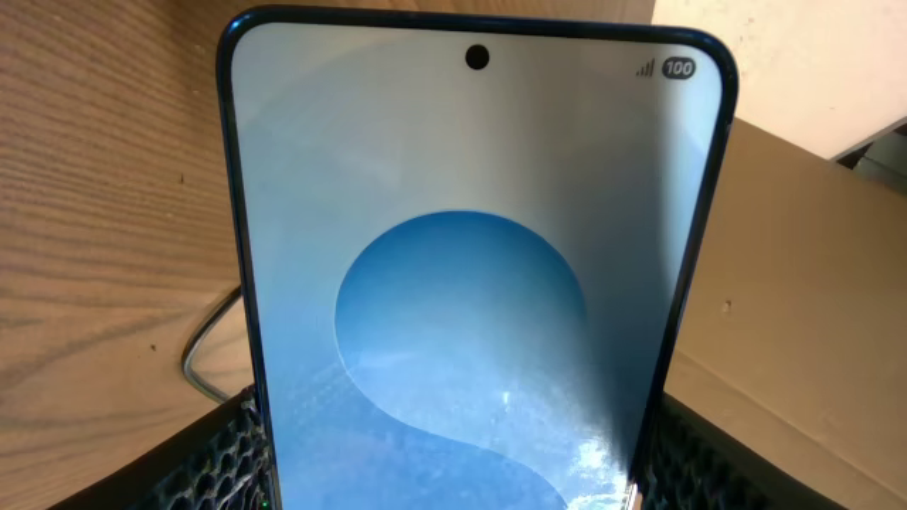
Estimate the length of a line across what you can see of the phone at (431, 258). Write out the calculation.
Physical size ≈ 7.5 cm
Edges: (240, 258), (695, 258)
Size in the image = 695 - 240 = 455 px
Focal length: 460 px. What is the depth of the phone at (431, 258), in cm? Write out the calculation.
Distance = focal length × physical size / size in the image = 460 × 7.5 / 455 = 7.6 cm
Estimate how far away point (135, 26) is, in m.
0.151
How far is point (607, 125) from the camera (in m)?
0.068
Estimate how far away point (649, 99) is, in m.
0.067
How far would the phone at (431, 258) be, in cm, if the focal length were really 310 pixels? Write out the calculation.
Distance = focal length × physical size / size in the image = 310 × 7.5 / 455 = 5.1 cm
